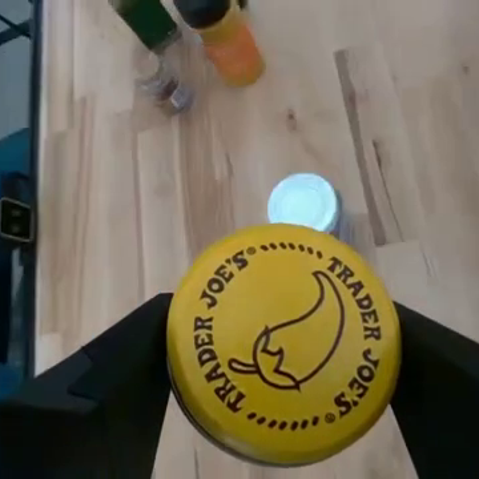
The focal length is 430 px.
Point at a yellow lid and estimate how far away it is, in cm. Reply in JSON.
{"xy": [284, 341], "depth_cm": 8.2}
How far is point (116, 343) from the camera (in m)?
0.077
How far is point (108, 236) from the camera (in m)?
0.464
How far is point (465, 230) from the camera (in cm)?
33.9
